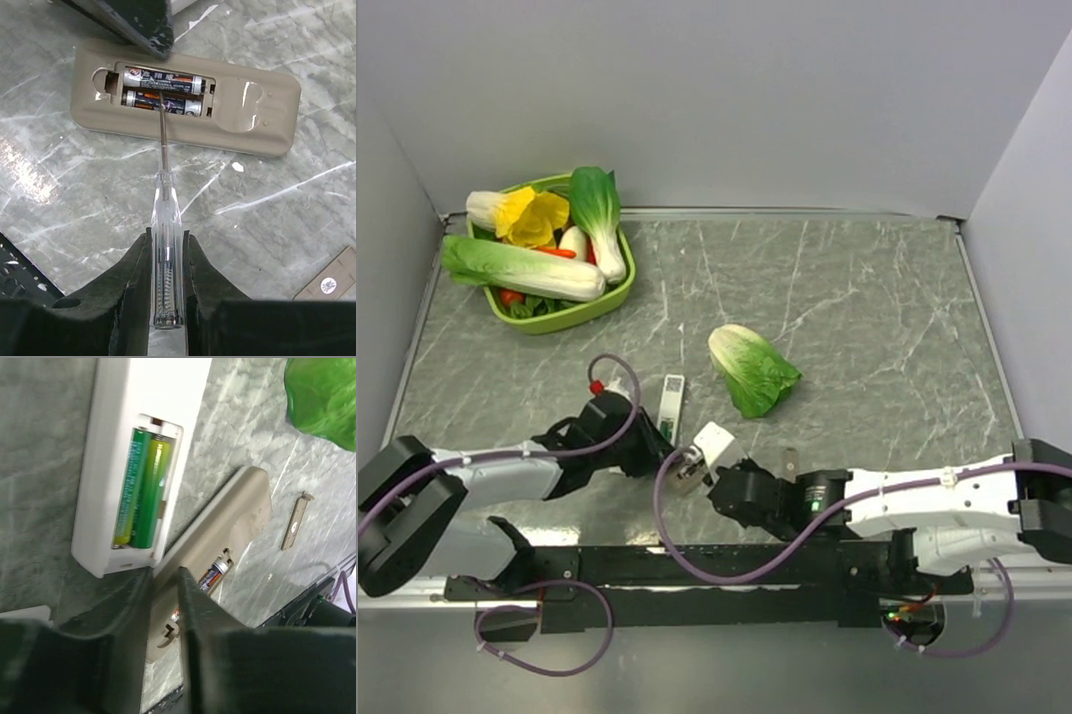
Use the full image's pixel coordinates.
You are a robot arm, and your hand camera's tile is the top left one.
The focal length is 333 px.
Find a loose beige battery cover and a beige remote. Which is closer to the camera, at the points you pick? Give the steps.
Loose beige battery cover: at (333, 274), depth: about 22.5 cm
Beige remote: at (259, 118), depth: about 19.4 cm
Depths: 19.4 < 22.5
Answer: beige remote
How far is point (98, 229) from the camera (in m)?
0.203
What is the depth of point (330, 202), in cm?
22.4
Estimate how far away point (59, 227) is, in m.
0.199
